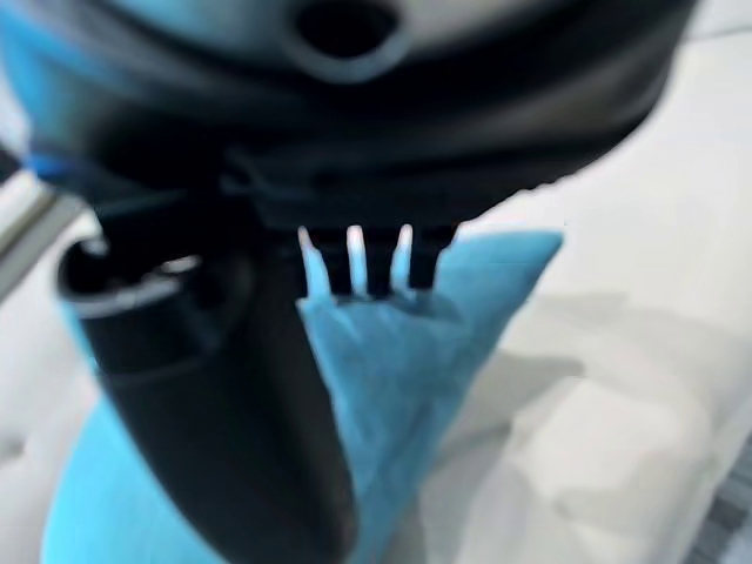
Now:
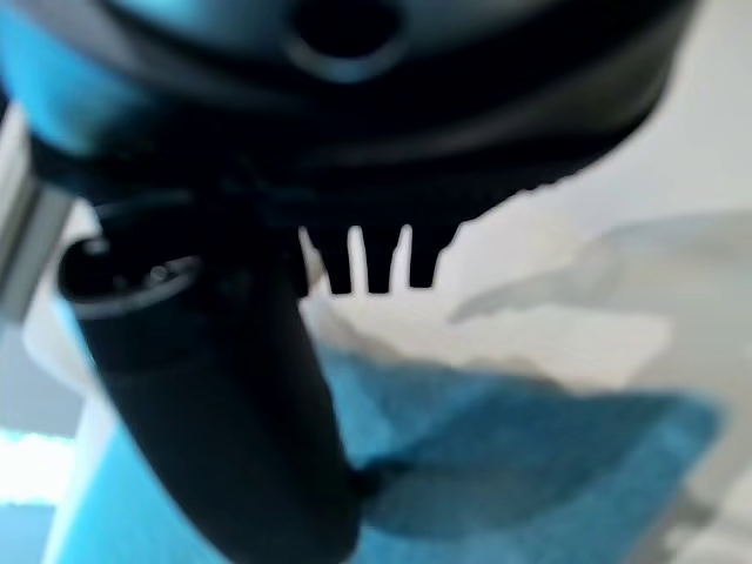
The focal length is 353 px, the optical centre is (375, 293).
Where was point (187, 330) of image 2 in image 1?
on the gripper
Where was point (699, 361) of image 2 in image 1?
hidden
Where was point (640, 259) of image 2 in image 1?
hidden
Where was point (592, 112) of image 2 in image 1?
on the gripper
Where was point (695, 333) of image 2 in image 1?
hidden
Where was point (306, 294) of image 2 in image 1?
on the gripper
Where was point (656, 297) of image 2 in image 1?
hidden
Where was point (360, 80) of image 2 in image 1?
on the gripper
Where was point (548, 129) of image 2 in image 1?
on the gripper
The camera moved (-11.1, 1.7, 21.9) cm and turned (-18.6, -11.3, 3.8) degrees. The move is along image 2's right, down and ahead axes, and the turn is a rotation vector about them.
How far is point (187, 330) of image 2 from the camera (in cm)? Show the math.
Match in image 1: it moves with the camera, so can't triangulate
Depth by eye: about 5.0 cm
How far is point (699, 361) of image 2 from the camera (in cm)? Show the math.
Match in image 1: hidden, so can't triangulate
Depth by eye: about 17.0 cm
